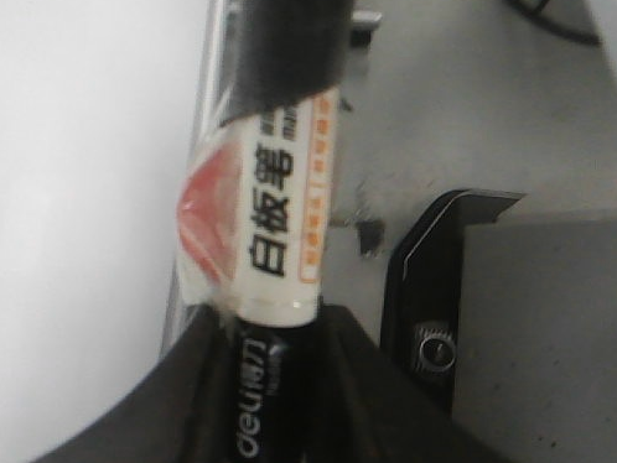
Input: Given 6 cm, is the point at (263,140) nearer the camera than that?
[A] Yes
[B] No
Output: B
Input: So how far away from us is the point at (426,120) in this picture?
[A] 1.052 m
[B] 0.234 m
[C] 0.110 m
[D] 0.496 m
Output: A
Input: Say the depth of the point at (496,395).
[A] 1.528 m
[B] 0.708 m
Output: B
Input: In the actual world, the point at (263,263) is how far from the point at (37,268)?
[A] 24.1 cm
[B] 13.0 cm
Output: A
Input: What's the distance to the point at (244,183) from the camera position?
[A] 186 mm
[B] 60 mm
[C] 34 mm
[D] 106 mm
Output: D
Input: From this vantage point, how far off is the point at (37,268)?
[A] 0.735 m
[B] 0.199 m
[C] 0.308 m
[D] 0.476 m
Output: C
